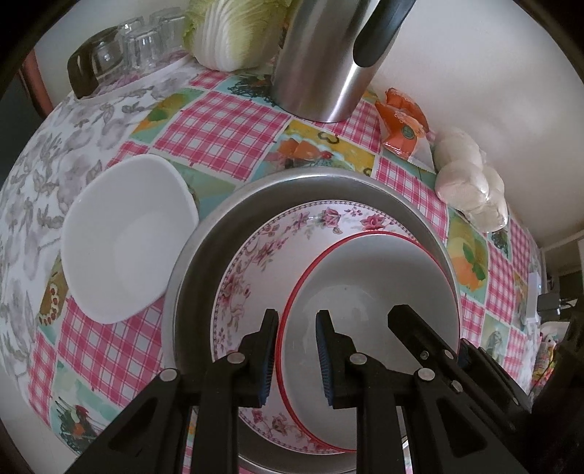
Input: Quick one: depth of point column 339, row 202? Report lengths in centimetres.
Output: About 15.2 cm.
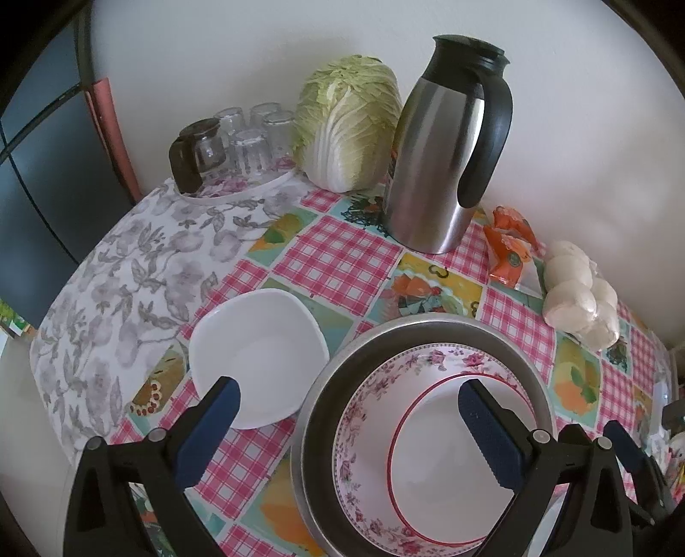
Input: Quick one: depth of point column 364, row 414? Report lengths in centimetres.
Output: About 18.8 cm.
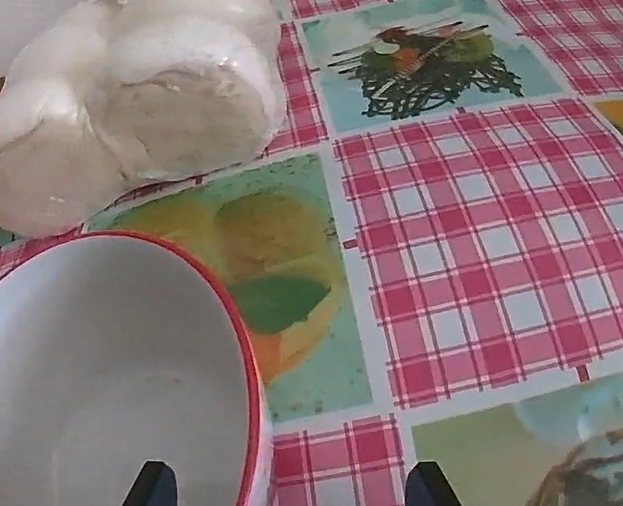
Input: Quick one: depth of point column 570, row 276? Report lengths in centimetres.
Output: About 15.3 cm.
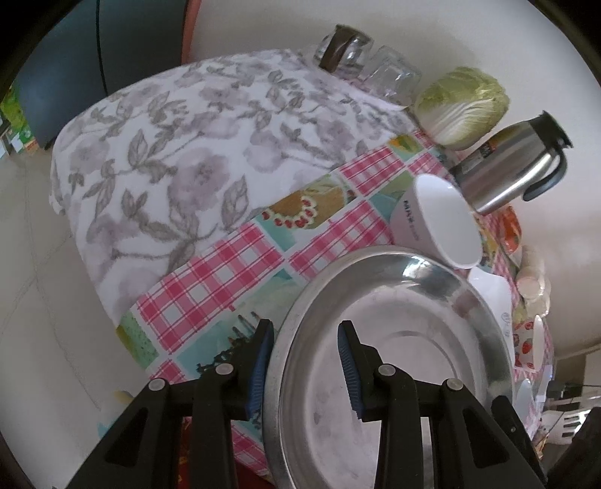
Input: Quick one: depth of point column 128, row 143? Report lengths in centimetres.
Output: About 17.8 cm.
